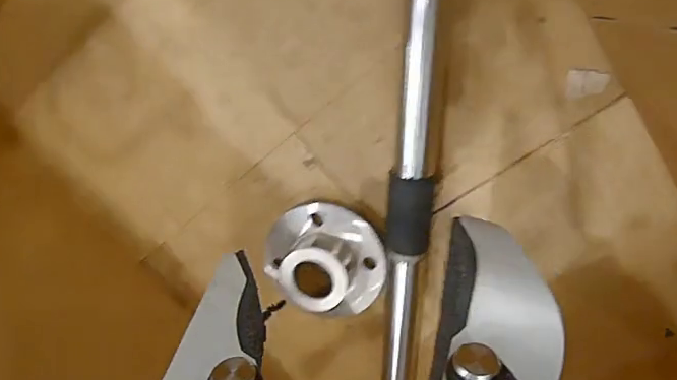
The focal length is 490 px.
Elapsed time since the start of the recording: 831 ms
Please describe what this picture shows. The picture shows a round metal flange beside a shiny metal rod with a black sleeve on a brown surface, with two gripper fingers at the lower edge.
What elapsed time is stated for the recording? 831 ms
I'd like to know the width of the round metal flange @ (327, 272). It measures about 5.6 centimeters.
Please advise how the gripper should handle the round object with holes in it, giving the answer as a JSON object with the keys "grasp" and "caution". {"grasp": "Close the fingers on opposite sides of the raised central collar.", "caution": "Avoid striking the neighbouring item while approaching and lifting."}
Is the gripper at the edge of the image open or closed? It is open.
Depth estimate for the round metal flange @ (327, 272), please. 21.2 centimeters.
